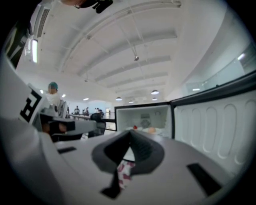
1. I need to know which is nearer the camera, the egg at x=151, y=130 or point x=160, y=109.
egg at x=151, y=130
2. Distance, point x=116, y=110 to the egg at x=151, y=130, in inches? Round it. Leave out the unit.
12
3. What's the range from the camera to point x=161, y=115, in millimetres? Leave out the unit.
508
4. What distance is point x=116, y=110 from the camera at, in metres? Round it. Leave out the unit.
0.46
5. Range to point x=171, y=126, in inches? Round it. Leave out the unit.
12
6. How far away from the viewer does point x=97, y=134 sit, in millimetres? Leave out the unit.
1037
